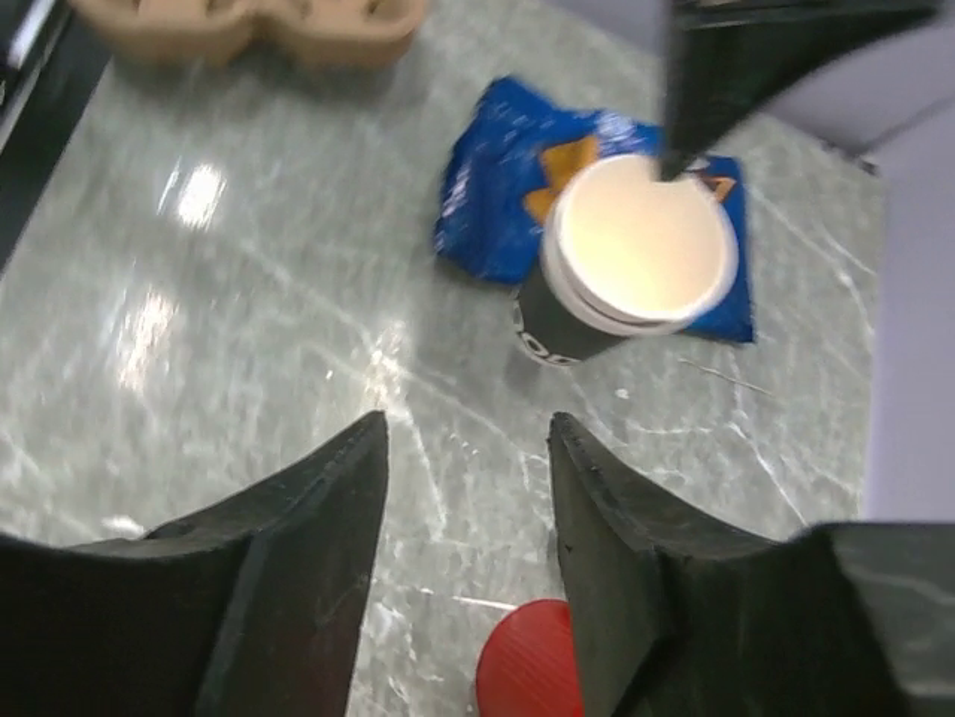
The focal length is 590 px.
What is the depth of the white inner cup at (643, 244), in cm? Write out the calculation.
Actual span: about 8.4 cm
Edge pixels: (606, 330), (670, 182)
Span in pixels = sqrt((670 - 606)^2 + (330 - 182)^2) = 161 px
Depth = focal length * actual span / span in pixels = 590 * 8.4 / 161 = 30.8 cm
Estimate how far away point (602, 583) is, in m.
0.08
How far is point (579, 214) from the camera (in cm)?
28.1
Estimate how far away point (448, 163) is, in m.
0.43
